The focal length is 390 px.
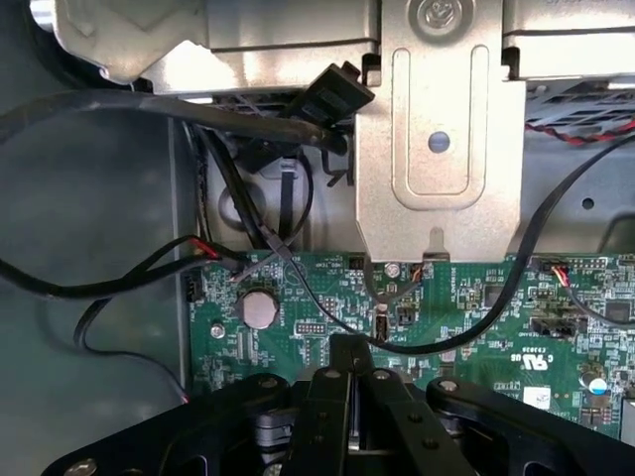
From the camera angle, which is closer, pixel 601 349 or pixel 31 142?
pixel 31 142

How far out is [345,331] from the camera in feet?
0.682

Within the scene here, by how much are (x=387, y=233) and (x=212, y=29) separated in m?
0.080

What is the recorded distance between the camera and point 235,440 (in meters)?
0.093

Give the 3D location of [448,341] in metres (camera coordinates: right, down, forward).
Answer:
(0.065, 0.049, 0.191)

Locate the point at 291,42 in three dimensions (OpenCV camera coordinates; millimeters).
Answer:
(-8, -59, 114)

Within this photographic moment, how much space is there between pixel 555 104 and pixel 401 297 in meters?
0.109

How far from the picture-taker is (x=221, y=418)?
0.294ft

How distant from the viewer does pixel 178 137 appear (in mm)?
203

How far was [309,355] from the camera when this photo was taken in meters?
0.211

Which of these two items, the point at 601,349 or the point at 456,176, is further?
the point at 601,349

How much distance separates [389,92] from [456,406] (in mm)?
87

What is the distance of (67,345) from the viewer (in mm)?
130

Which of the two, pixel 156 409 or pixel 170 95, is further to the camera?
pixel 156 409

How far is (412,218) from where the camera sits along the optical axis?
117 mm

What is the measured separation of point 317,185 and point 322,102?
10.3cm

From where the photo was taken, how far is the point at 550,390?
0.649ft

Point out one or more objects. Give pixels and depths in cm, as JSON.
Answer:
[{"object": "board", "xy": [504, 351], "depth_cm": 19.9}, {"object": "metal bracket", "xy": [437, 149], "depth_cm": 11.4}, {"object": "coin battery", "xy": [260, 307], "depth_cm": 20.6}]
